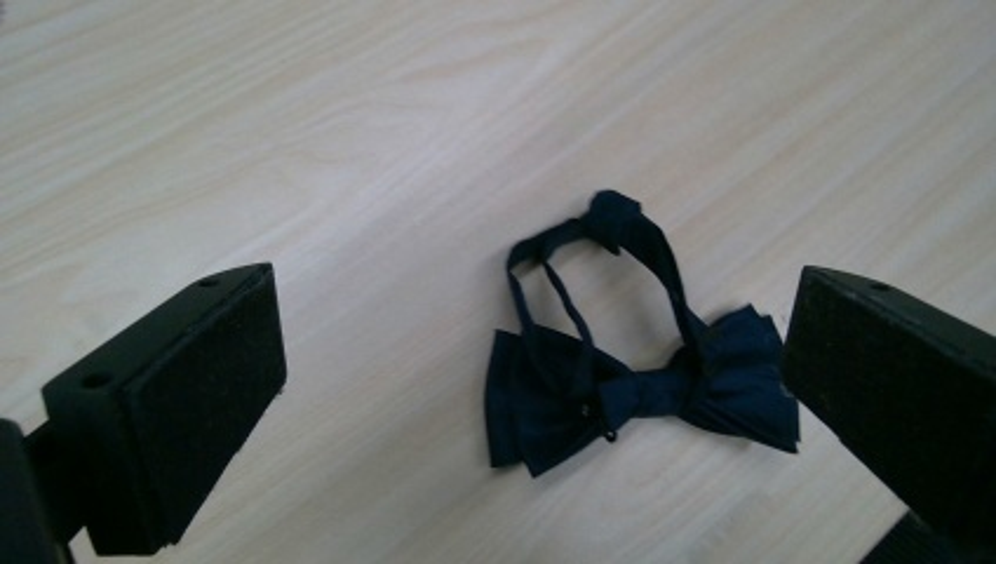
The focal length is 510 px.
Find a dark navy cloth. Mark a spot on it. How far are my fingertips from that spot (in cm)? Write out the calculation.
Where the fingertips would meet: at (543, 291), depth: about 11.2 cm
Dark navy cloth: at (564, 393), depth: about 17.5 cm
Forward = object depth - fingertip depth = 17.5 - 11.2 = 6.3 cm
Right of the fingertips: about 1.3 cm
Down from the fingertips: about 3.6 cm
Straight-line distance = sqrt(forward^2 + right^2 + down^2) = sqrt(6.3^2 + 1.3^2 + 3.6^2) = 7.4 cm
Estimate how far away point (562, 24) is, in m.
0.234
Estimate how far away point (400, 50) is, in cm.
22.4
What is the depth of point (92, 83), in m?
0.209
